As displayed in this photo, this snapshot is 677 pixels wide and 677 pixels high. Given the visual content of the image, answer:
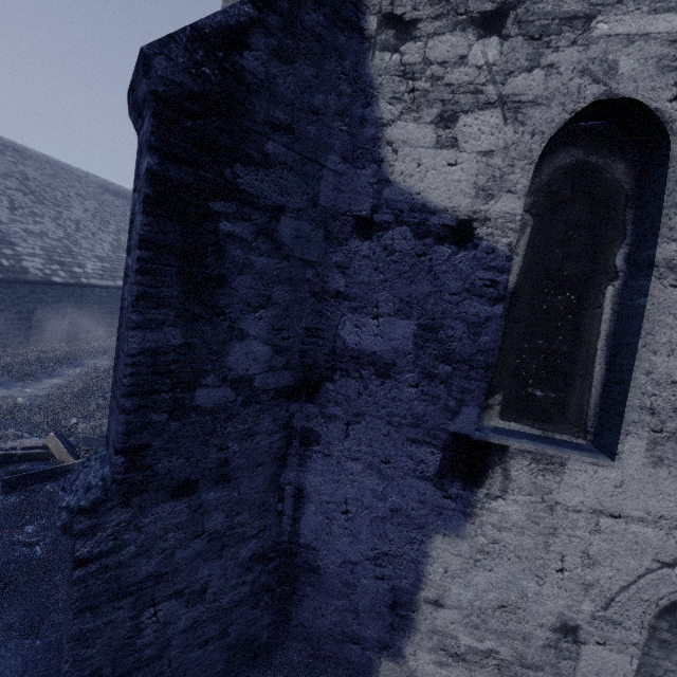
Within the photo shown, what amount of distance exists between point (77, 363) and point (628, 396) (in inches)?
610

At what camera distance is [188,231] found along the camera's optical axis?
219cm

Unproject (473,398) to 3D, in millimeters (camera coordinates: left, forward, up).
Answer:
(-1097, 2754, -486)

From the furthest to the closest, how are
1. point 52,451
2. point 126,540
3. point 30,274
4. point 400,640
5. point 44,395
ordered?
point 30,274 → point 44,395 → point 52,451 → point 400,640 → point 126,540

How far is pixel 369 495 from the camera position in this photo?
3.00m

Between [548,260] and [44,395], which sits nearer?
[548,260]

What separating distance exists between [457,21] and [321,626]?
17.3ft

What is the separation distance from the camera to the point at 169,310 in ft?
7.22

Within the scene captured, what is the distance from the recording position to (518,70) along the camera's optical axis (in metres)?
2.49

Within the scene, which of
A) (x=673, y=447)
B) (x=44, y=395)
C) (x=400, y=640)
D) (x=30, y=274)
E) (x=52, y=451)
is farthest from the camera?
(x=30, y=274)

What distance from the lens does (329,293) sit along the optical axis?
2.92 m

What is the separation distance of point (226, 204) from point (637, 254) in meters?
3.10

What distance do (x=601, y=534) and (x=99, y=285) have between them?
1807 cm

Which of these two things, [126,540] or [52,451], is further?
[52,451]

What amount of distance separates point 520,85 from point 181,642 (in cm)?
503

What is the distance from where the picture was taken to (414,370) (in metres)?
2.83

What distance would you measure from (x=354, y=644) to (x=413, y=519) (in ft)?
4.55

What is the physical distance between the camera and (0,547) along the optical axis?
4.16 m

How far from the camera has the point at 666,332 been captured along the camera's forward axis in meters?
2.45

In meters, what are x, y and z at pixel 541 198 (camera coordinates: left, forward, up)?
(-1.69, 2.82, 1.17)

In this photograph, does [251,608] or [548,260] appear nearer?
[548,260]

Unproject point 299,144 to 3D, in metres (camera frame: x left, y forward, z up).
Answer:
(0.29, 2.52, 1.45)

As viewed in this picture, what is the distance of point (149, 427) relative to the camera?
2.25 metres
